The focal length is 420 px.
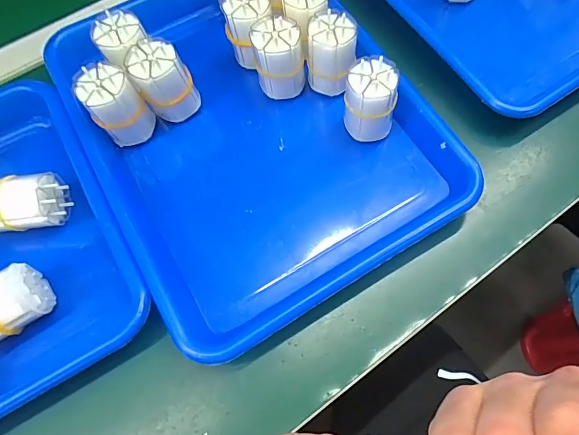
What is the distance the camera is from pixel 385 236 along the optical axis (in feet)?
1.027

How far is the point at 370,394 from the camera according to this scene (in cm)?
48.8

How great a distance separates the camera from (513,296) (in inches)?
36.47

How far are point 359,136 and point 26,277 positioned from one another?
0.257 metres

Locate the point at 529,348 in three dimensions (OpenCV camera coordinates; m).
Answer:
(0.564, 0.307, 0.917)

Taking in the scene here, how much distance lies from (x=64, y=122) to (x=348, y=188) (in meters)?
0.235

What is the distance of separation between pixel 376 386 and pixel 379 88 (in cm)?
35.5

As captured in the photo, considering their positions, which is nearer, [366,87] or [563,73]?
[366,87]

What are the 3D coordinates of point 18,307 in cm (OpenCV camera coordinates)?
(-17.2, 5.8, 29.2)

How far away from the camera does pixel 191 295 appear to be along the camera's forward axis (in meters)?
0.306

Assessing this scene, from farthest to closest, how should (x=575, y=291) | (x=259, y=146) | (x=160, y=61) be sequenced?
(x=575, y=291) → (x=259, y=146) → (x=160, y=61)

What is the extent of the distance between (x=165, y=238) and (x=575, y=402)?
0.278 meters

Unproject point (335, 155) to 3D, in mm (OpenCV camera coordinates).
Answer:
(43, -56, 374)

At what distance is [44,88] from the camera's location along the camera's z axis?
37.8 centimetres

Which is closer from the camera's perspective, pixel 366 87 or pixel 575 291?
pixel 366 87

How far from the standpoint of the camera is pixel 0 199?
319 mm

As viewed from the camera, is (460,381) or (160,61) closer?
(160,61)

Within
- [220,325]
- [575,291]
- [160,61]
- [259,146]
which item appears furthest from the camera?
[575,291]

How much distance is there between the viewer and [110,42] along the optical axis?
34.1 cm

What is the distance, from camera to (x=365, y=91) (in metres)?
0.294

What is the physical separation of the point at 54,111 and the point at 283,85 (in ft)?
0.613

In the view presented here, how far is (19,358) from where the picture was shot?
1.031ft

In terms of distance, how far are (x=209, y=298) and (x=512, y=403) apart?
220 mm
